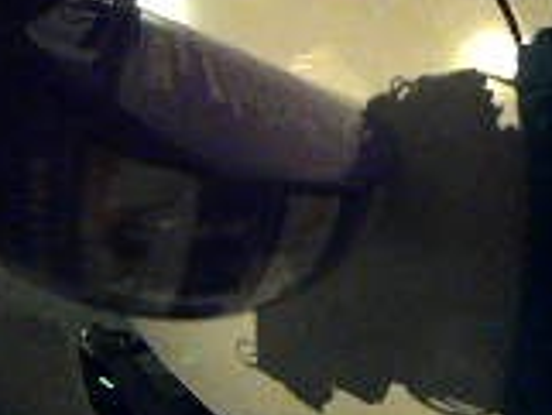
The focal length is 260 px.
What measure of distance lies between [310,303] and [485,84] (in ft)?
0.470

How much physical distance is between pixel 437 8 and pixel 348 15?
0.157ft

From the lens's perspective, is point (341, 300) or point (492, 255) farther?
point (341, 300)

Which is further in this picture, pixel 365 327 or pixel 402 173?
pixel 365 327

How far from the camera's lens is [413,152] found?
0.301 ft

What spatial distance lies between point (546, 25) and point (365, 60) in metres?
0.082

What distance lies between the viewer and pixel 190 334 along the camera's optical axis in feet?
1.094

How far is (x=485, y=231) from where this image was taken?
0.076m

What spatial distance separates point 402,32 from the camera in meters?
0.083

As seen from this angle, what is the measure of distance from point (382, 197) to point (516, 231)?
55 mm

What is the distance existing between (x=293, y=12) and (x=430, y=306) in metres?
0.177

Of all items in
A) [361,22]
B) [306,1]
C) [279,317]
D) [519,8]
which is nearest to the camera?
[519,8]

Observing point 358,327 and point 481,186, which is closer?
point 481,186

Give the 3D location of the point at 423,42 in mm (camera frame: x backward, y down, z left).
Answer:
(-78, -65, -59)

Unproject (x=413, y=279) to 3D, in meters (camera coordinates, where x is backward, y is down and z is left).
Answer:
(-0.103, 0.034, -0.056)

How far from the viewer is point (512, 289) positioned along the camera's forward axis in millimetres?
71

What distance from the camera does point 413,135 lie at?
9.0 cm

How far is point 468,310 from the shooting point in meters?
0.086

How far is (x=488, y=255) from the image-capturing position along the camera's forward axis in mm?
77

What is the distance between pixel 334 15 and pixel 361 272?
5.27 inches

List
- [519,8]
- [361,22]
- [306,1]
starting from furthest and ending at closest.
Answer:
[306,1] → [361,22] → [519,8]

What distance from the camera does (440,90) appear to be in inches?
3.06

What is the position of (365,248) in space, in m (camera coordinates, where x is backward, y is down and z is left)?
(-0.118, 0.021, -0.040)
